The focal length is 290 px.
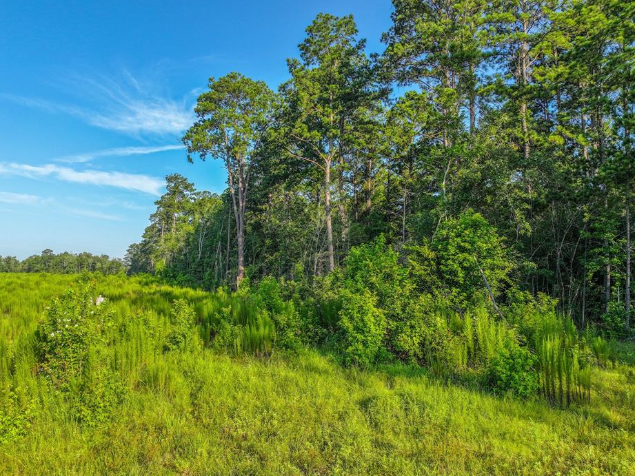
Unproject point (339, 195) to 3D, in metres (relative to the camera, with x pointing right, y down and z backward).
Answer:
(1.49, -3.02, -20.56)

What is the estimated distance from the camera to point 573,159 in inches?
458

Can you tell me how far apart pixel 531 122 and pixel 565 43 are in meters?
3.17

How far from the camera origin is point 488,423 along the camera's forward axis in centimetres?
354

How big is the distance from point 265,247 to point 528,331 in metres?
20.4

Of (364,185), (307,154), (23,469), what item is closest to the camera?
(23,469)

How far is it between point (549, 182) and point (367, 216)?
11.6 metres

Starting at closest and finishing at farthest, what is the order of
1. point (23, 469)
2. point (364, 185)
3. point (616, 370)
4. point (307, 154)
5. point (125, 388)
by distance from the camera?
point (23, 469) < point (125, 388) < point (616, 370) < point (307, 154) < point (364, 185)

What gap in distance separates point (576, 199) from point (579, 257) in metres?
1.98

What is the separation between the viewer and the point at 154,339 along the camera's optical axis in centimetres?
535

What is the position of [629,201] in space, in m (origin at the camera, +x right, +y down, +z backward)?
(9.16, -1.08, -8.90)

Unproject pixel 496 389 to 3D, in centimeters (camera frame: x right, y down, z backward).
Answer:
(268, 228, -444)

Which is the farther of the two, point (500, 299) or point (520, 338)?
point (500, 299)

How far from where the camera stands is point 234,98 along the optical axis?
72.1 ft

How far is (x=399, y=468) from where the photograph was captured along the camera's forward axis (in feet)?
9.31

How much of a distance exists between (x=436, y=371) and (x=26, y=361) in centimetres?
635

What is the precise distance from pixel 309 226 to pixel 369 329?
1404 cm

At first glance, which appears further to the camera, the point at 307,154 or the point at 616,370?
the point at 307,154

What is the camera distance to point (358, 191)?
23.2m

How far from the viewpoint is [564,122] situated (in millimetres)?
13149

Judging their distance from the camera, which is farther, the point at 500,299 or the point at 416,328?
the point at 500,299

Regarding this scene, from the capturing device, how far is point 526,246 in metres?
11.3

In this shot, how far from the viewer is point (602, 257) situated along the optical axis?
9157 millimetres
